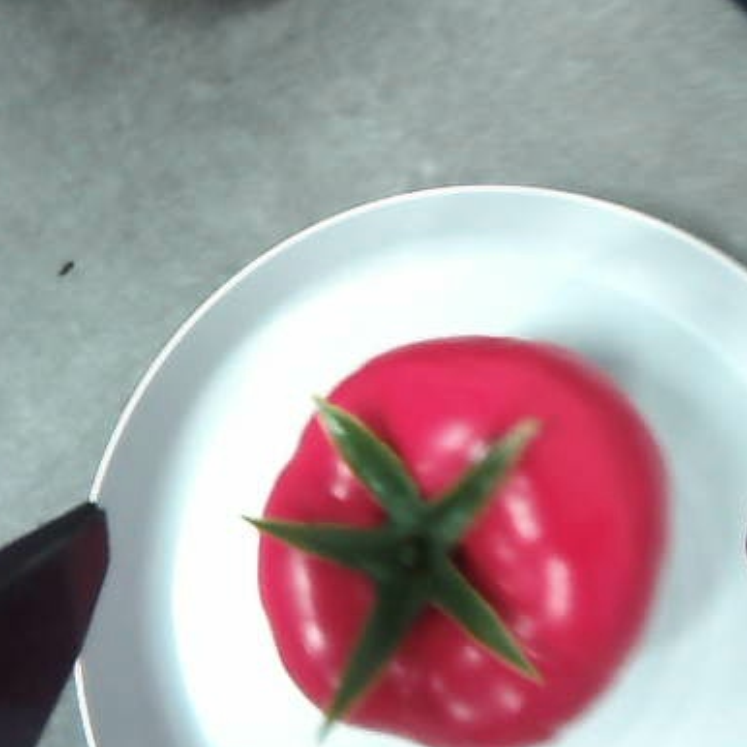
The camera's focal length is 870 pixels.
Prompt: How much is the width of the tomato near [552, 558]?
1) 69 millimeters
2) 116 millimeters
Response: 1

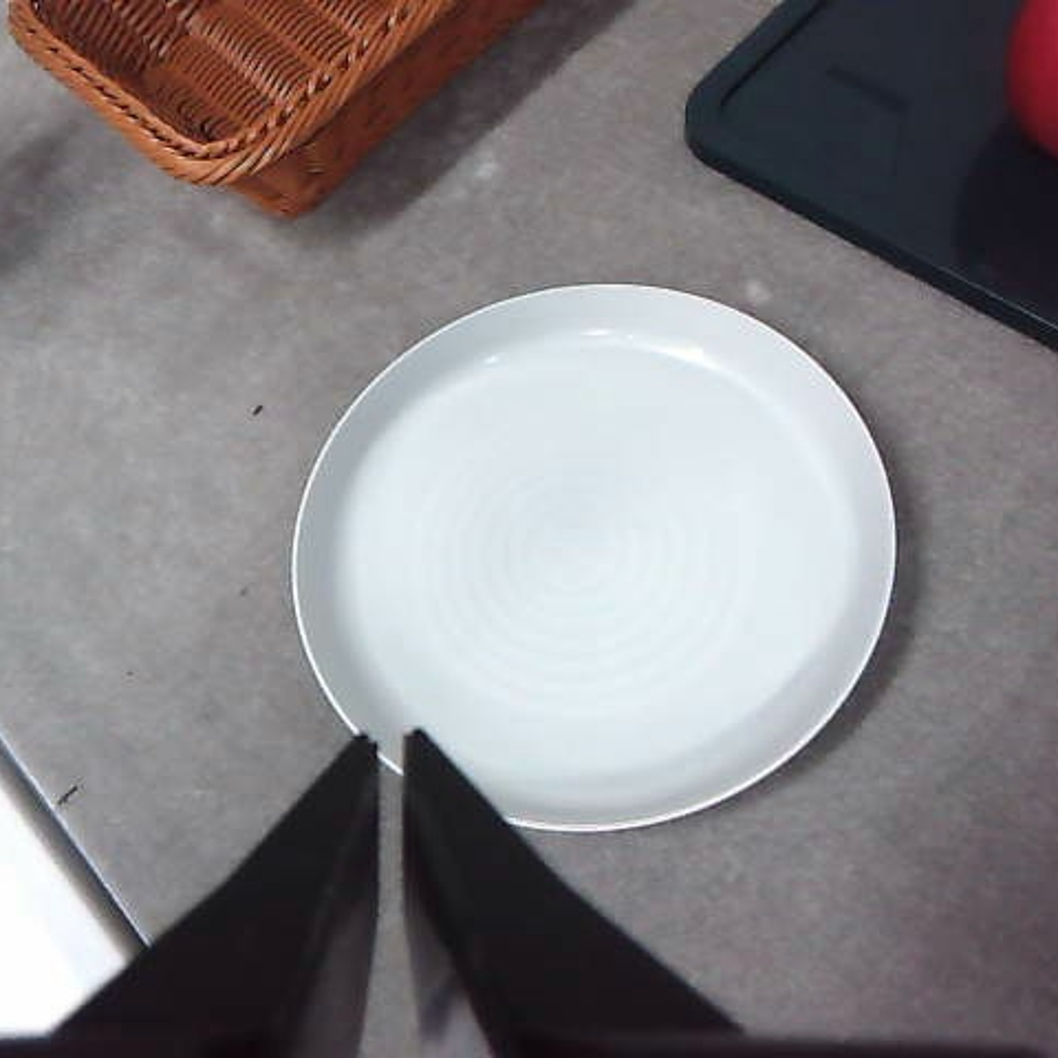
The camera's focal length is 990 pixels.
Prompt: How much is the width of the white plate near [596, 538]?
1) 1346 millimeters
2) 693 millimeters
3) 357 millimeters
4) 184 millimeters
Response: 4

